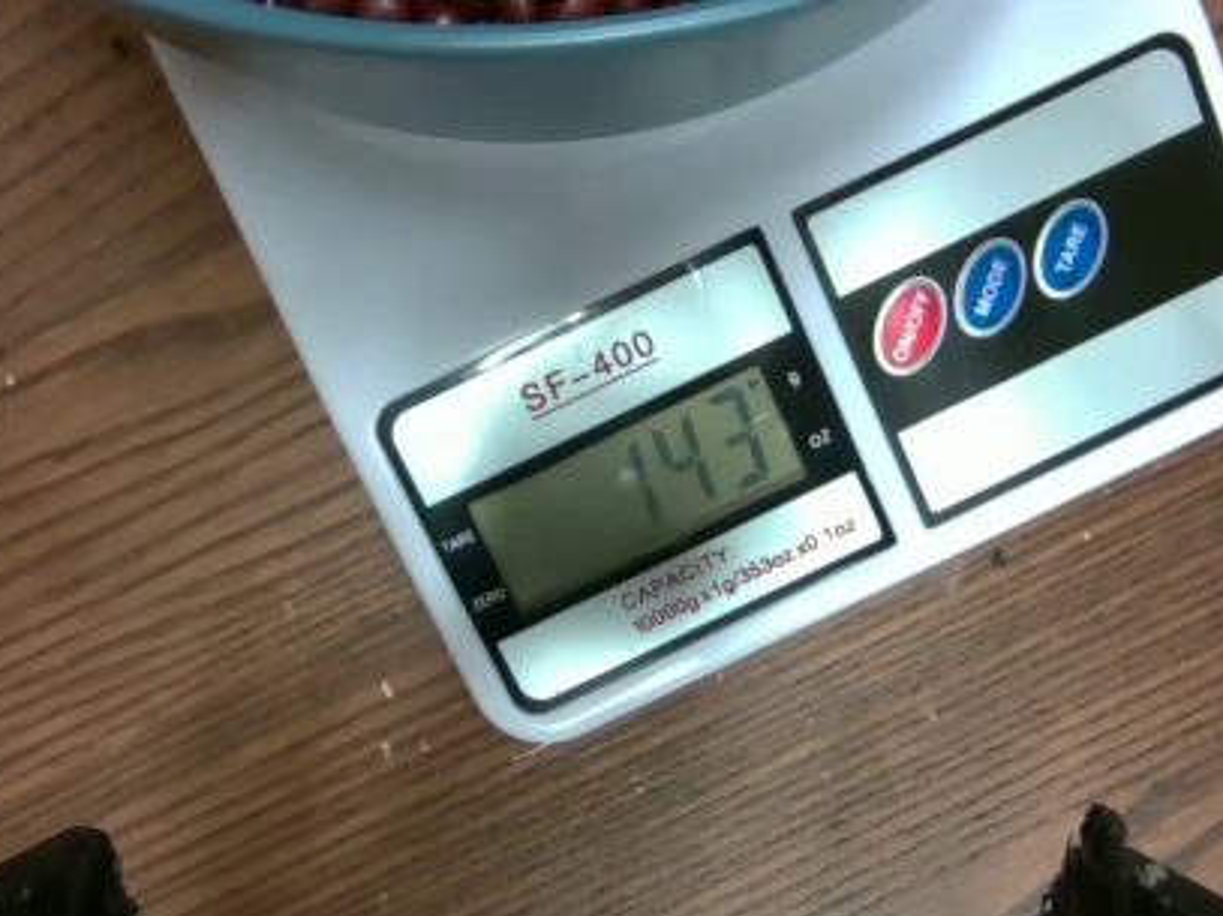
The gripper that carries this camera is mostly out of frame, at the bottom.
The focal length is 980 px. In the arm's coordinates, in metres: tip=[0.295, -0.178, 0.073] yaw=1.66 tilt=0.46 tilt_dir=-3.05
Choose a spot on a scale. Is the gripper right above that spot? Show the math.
Scale: at (999, 451)
Where the gripper would land: (604, 734)
Error right in the picture ~ 0.065 m
Error up in the picture ~ 0.049 m
Picture right, in the arm's axes = (cos(yaw), sin(yaw)) = (cos(1.66), sin(1.66)) = (-0.089, 0.996)
Picture up, in the arm's axes = (-sin(yaw), cos(yaw)) = (-0.996, -0.089)
Move = error right * picture right + error up * picture up = 0.065 * (-0.089, 0.996) + 0.049 * (-0.996, -0.089) = (-0.055, 0.060) m
Target = tip + move = (0.295, -0.178) + (-0.055, 0.060) = (0.240, -0.118) m
Length of the move = sqrt((-0.055)**2 + 0.060**2) = 0.081 m
Lined up (within 0.02 m)? 0.081 >= 0.02, so no
